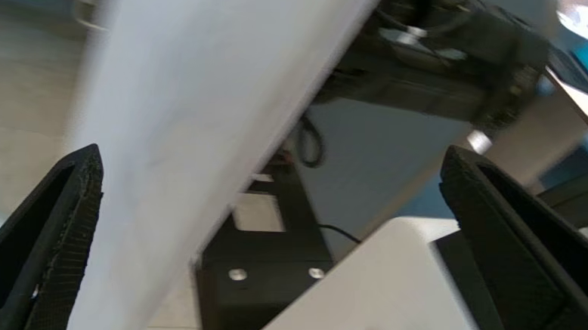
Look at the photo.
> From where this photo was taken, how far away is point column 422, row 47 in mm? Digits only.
540
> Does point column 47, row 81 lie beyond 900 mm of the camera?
Yes.
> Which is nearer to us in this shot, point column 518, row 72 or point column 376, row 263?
point column 376, row 263
